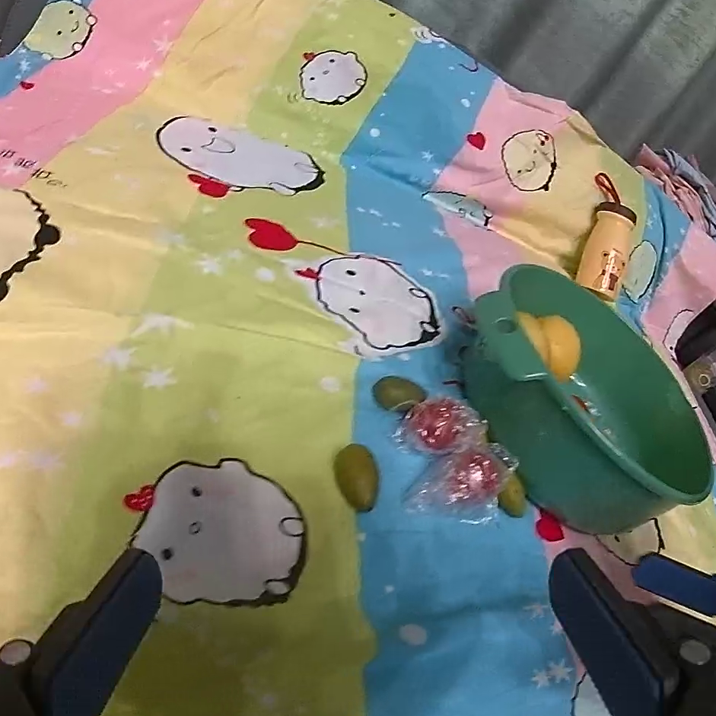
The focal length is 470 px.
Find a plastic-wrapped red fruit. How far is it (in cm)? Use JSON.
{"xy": [441, 421], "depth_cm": 23.9}
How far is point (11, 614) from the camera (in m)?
0.112
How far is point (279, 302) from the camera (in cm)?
27.0
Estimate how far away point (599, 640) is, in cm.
8.0
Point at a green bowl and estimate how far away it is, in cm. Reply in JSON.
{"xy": [610, 446], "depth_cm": 20.3}
